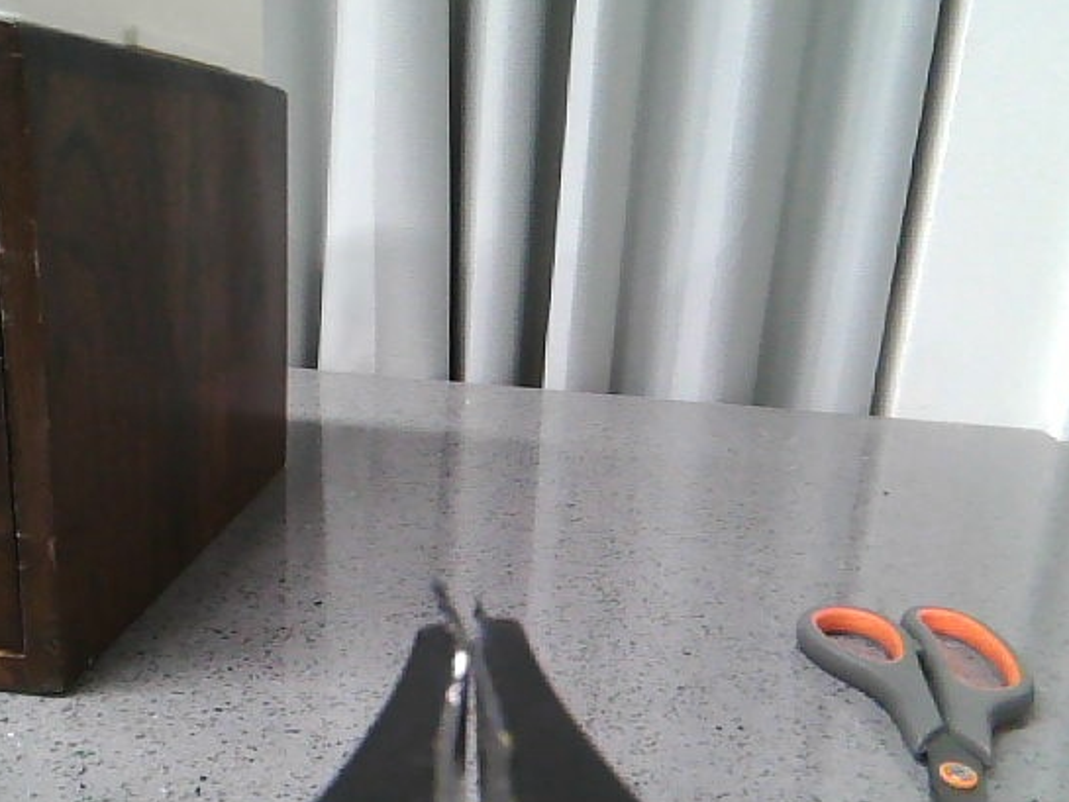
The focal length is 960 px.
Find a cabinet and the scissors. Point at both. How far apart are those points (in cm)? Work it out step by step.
Cabinet: pixel (150, 334), depth ≈ 35.2 cm
Scissors: pixel (936, 704), depth ≈ 33.4 cm
Difference in the image plane ≈ 30.6 cm
Depth difference = 35.2 − 33.4 = 1.8 cm
Straight-line distance = √(difference in the image plane² + depth difference²) = √(30.6² + 1.8²) = 30.7 cm
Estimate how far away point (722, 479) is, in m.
0.579
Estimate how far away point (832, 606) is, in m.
0.392
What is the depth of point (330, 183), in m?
0.740
